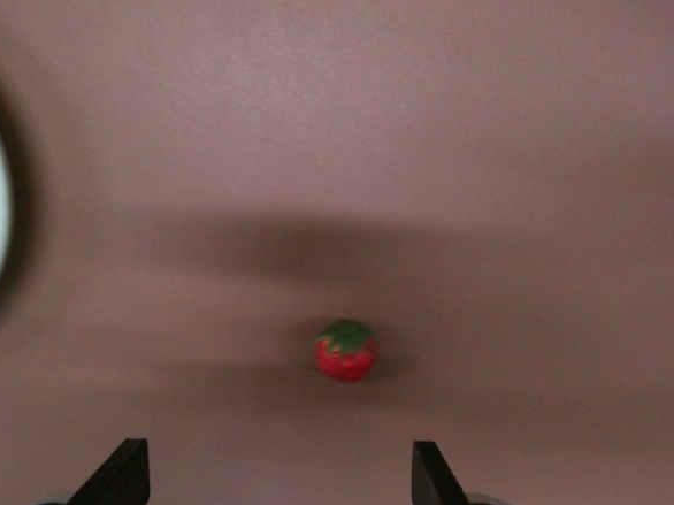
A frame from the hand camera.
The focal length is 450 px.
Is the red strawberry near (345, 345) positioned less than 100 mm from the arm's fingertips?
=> Yes
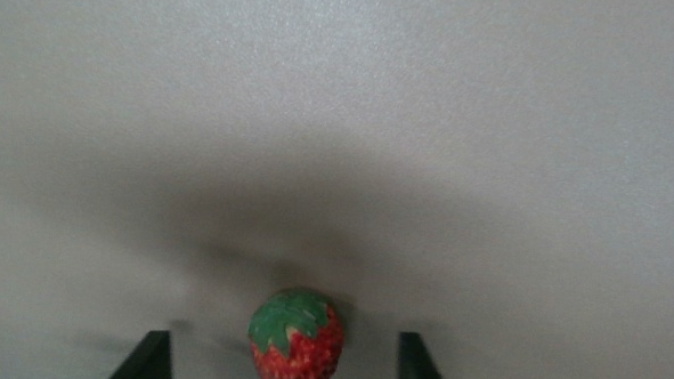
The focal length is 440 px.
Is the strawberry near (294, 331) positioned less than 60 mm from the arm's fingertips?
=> Yes
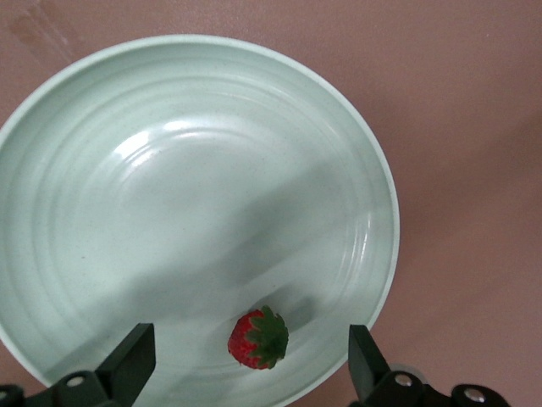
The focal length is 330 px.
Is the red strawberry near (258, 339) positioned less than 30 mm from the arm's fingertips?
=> Yes
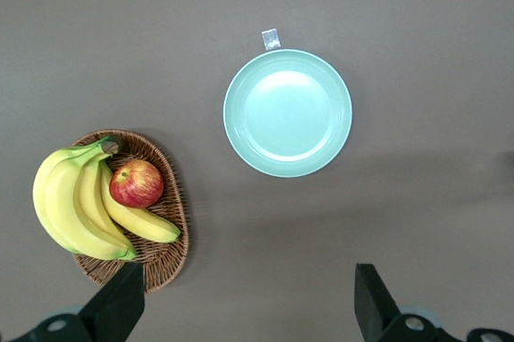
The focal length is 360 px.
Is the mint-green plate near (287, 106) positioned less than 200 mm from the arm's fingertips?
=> No
